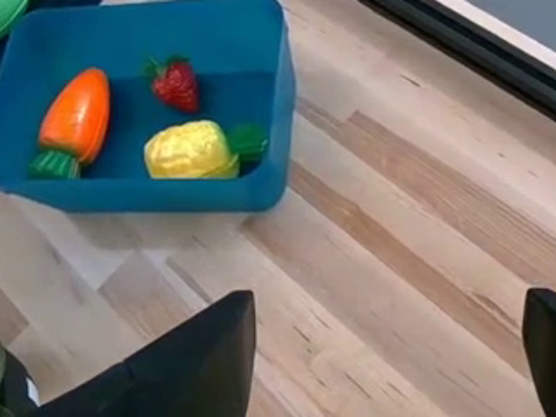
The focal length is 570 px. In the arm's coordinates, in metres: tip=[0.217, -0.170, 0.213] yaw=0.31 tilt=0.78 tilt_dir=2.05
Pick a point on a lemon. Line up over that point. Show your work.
Lemon: pixel (190, 152)
Where the gripper would land: (428, 405)
Error right in the image ≈ -0.131 m
Error up in the image ≈ 0.140 m
Image right, in the arm's axes = (cos(yaw), sin(yaw)) = (cos(0.31), sin(0.31)) = (0.952, 0.305)
Image up, in the arm's axes = (-sin(yaw), cos(yaw)) = (-0.305, 0.952)
Move = error right × image right + error up × image up = -0.131 × (0.952, 0.305) + 0.140 × (-0.305, 0.952) = (-0.167, 0.093) m
Goal = tip + move = (0.217, -0.170) + (-0.167, 0.093) = (0.050, -0.077) m
Distance to move = √((-0.167)² + 0.093²) = 0.191 m
Already lined up (within 0.02 m)? 0.191 ≥ 0.02, so no
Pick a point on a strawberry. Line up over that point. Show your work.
Strawberry: pixel (174, 82)
Where the gripper would land: (428, 405)
Error right in the image ≈ -0.157 m
Error up in the image ≈ 0.205 m
Image right, in the arm's axes = (cos(yaw), sin(yaw)) = (cos(0.31), sin(0.31)) = (0.952, 0.305)
Image up, in the arm's axes = (-sin(yaw), cos(yaw)) = (-0.305, 0.952)
Move = error right × image right + error up × image up = -0.157 × (0.952, 0.305) + 0.205 × (-0.305, 0.952) = (-0.212, 0.147) m
Goal = tip + move = (0.217, -0.170) + (-0.212, 0.147) = (0.005, -0.023) m
Distance to move = √((-0.212)² + 0.147²) = 0.258 m
Already lined up (within 0.02 m)? 0.258 ≥ 0.02, so no
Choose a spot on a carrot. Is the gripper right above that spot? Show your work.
Carrot: pixel (75, 115)
Where the gripper would land: (428, 405)
Error right in the image ≈ -0.222 m
Error up in the image ≈ 0.182 m
Image right, in the arm's axes = (cos(yaw), sin(yaw)) = (cos(0.31), sin(0.31)) = (0.952, 0.305)
Image up, in the arm's axes = (-sin(yaw), cos(yaw)) = (-0.305, 0.952)
Move = error right × image right + error up × image up = -0.222 × (0.952, 0.305) + 0.182 × (-0.305, 0.952) = (-0.267, 0.106) m
Goal = tip + move = (0.217, -0.170) + (-0.267, 0.106) = (-0.050, -0.064) m
Distance to move = √((-0.267)² + 0.106²) = 0.287 m
Lined up (within 0.02 m)? 0.287 ≥ 0.02, so no
